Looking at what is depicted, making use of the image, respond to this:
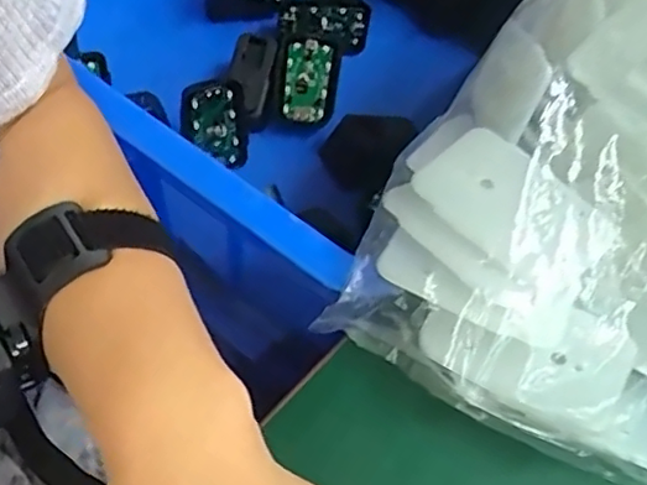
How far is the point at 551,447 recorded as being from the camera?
26.6 cm

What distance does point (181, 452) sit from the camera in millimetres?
213

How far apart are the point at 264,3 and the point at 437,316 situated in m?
0.35

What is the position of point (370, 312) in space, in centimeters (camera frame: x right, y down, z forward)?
(1.7, 2.8, 28.8)

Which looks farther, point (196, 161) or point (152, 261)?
point (196, 161)

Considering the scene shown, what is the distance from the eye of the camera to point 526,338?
26.5cm

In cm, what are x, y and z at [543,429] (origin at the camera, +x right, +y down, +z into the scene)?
(7.5, 6.6, 26.5)

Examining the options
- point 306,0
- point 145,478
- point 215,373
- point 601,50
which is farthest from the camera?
point 306,0

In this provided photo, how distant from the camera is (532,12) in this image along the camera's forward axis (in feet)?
1.02

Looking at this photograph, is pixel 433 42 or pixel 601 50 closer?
pixel 601 50

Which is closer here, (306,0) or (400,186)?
(400,186)

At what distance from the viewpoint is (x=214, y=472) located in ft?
0.70

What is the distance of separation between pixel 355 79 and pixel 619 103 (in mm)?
339

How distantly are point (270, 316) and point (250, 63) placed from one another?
0.21 m

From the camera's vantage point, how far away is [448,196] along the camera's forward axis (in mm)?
286

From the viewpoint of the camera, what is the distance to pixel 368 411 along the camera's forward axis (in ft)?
0.99

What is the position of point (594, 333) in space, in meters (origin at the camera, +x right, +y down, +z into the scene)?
(0.092, 0.032, 0.266)

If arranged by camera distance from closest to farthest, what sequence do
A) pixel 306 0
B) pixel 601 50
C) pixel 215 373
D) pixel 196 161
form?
pixel 215 373
pixel 601 50
pixel 196 161
pixel 306 0

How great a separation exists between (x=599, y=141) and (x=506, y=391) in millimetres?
96

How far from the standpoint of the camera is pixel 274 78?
507 mm

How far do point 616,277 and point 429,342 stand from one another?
6.8 cm

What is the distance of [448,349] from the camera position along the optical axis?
26.9 centimetres

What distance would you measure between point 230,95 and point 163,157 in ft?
0.47
